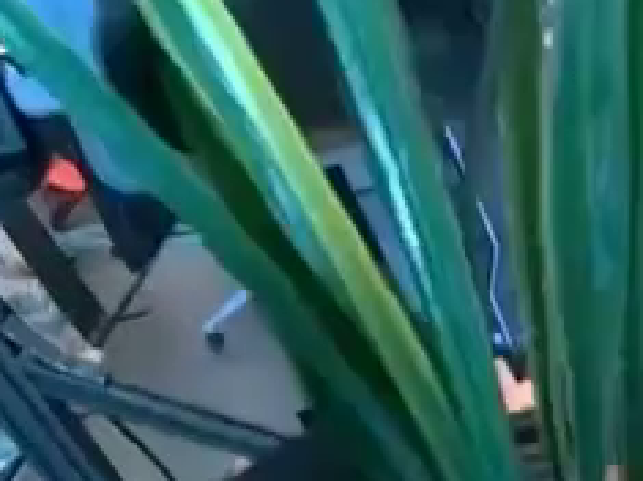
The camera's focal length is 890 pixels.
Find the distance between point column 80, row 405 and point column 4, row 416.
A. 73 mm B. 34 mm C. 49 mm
C
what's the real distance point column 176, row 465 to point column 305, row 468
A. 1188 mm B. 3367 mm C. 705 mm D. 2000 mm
C
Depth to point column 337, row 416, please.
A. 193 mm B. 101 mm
B
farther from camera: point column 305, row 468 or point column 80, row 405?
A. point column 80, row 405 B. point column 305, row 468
A
